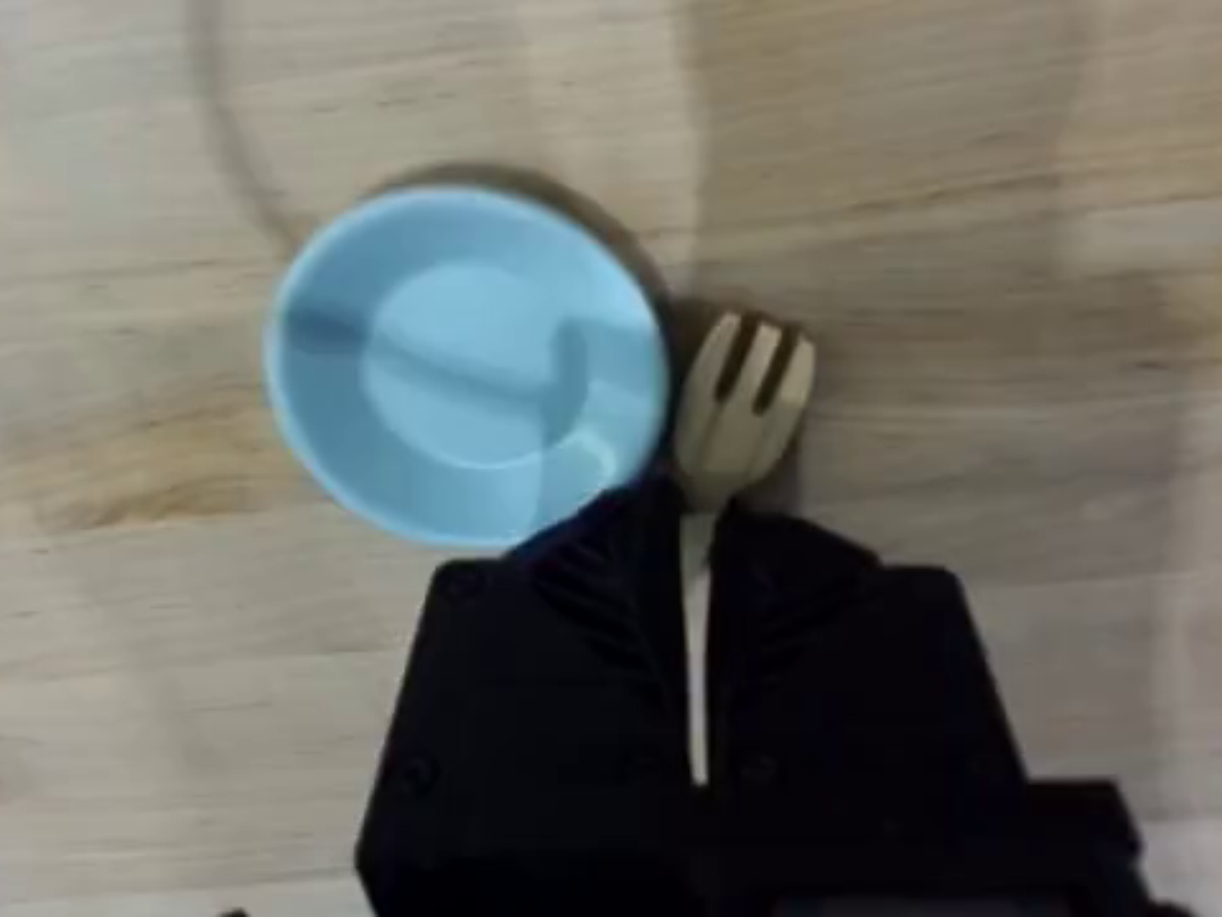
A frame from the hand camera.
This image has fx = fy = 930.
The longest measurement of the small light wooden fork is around 1.6in.
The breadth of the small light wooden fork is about 0.9in.
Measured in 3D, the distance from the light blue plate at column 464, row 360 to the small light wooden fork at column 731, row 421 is 2.2in.
